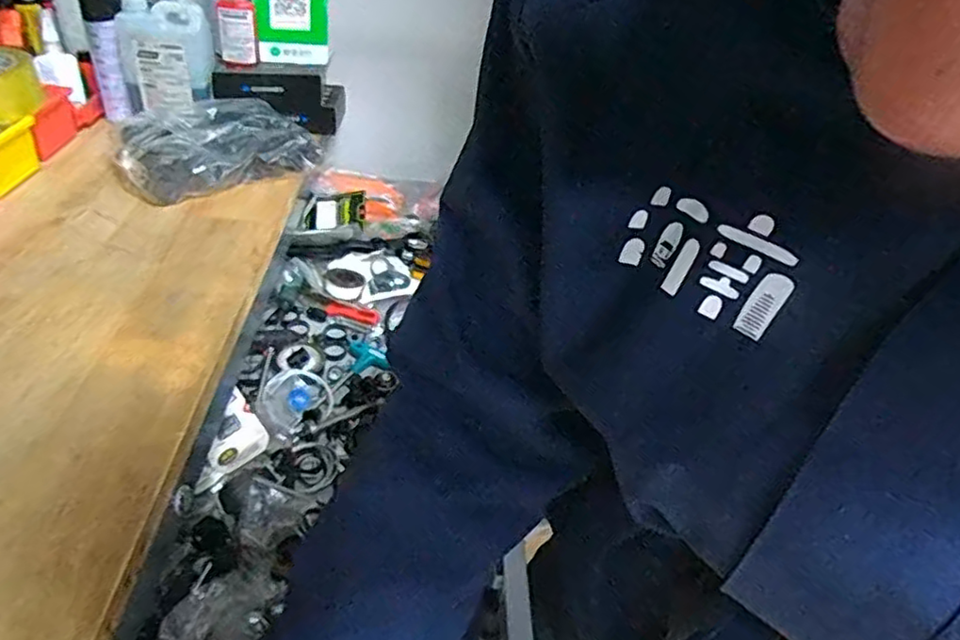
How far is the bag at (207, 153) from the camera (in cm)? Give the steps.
Endpoints: (119, 172), (305, 128)
Real size: about 26.5 cm
Size in pixels = sqrt((305 - 119)^2 + (172 - 128)^2) = 191 px
Focal length: about 640 px
Distance from the camera = focal length * real size / size in pixels = 640 * 26.5 / 191 = 88.8 cm
